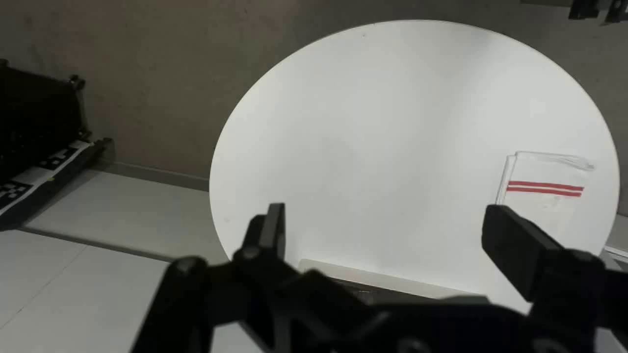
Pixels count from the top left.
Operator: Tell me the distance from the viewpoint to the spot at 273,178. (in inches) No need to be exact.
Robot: 34 inches
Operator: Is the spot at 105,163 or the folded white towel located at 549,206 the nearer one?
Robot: the folded white towel located at 549,206
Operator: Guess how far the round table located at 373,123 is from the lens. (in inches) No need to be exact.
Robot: 30 inches
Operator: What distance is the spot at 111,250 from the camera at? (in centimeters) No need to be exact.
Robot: 182 centimeters
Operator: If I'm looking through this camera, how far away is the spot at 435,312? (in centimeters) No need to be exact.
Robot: 9 centimeters
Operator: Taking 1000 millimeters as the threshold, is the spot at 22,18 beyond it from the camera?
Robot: yes
